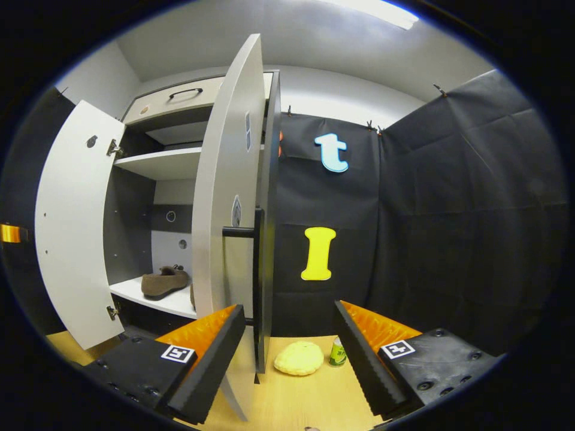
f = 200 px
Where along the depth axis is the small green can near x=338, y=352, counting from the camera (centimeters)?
46

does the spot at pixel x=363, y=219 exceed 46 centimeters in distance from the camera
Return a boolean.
true

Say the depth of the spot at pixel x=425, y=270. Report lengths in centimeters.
66

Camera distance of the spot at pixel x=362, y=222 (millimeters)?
1007

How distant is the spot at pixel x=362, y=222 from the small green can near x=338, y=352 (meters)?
0.76

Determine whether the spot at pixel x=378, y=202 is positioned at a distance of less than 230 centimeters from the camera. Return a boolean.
true

